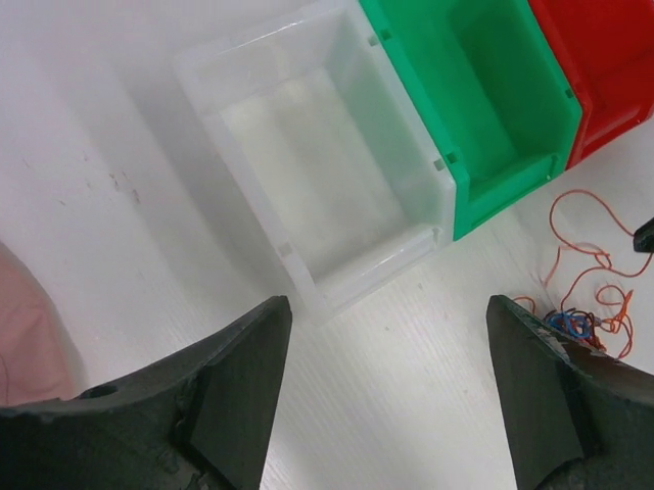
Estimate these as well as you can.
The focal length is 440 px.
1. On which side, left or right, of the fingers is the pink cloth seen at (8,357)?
left
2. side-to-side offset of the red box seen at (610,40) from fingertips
20.0 centimeters to the right
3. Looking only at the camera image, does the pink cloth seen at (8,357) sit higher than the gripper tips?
no
